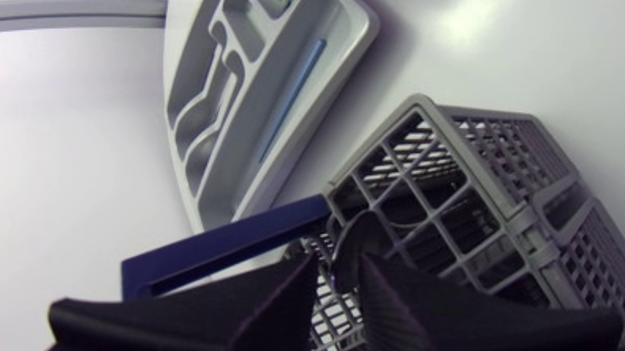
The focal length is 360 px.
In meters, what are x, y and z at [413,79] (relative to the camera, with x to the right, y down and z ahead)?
(0.073, -0.070, 0.246)

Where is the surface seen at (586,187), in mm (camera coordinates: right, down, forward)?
(152, 8, 158)

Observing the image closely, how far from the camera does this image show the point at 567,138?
16.5 cm

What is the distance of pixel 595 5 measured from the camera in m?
0.135

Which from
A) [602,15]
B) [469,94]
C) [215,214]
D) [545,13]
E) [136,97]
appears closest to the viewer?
[602,15]

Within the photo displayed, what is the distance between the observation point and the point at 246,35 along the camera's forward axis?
370mm

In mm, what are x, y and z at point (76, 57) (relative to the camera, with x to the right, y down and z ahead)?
(-710, -340, 859)

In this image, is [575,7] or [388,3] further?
[388,3]

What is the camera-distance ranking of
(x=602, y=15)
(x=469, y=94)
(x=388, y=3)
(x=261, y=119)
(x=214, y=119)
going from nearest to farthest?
(x=602, y=15) < (x=469, y=94) < (x=388, y=3) < (x=261, y=119) < (x=214, y=119)

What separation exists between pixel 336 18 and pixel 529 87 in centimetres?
18.3

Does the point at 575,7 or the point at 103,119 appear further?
the point at 103,119

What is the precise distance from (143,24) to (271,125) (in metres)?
0.603

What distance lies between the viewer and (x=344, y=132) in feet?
1.027

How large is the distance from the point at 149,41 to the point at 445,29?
43.11 inches

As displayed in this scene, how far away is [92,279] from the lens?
55.2 centimetres

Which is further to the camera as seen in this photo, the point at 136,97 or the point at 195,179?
the point at 136,97

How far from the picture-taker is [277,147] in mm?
313

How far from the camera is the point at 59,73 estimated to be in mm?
797

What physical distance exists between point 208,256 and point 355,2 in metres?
0.210

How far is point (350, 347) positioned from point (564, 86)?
181 mm

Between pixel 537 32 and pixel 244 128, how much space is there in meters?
0.306

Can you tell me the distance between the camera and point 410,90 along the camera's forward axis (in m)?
0.251

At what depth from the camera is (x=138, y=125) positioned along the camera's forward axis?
0.827 metres
